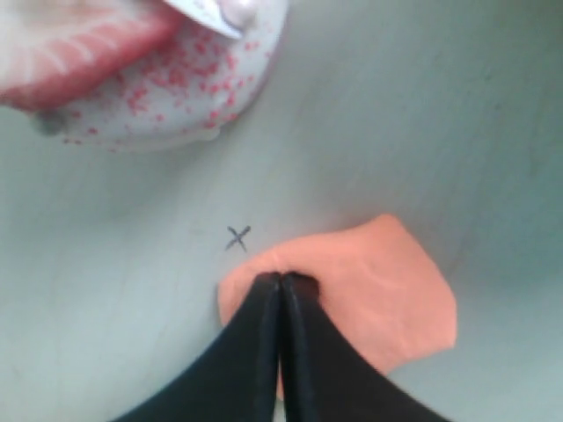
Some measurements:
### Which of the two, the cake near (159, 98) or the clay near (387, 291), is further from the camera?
Probably the clay.

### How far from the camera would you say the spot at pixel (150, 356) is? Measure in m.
Approximately 0.141 m.

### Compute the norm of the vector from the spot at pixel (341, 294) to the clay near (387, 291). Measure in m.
0.013 m

